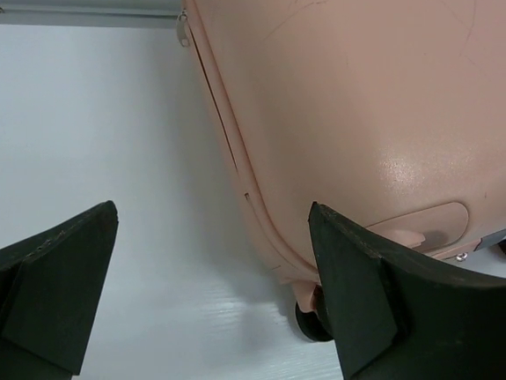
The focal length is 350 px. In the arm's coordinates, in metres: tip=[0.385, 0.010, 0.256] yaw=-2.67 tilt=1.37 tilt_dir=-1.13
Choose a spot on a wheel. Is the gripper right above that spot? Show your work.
Wheel: at (309, 323)
Where the gripper would land: (187, 296)
Error right in the picture ≈ 0.127 m
Error up in the picture ≈ -0.028 m
Picture right, in the arm's axes = (cos(yaw), sin(yaw)) = (cos(-2.67), sin(-2.67)) = (-0.891, -0.454)
Picture up, in the arm's axes = (-sin(yaw), cos(yaw)) = (0.454, -0.891)
Move = error right × picture right + error up × picture up = 0.127 × (-0.891, -0.454) + (-0.028) × (0.454, -0.891) = (-0.126, -0.033) m
New position = tip + move = (0.385, 0.010) + (-0.126, -0.033) = (0.259, -0.023) m
Distance to move = √((-0.126)² + (-0.033)²) = 0.130 m
Lined up (within 0.02 m)? 0.130 ≥ 0.02, so no
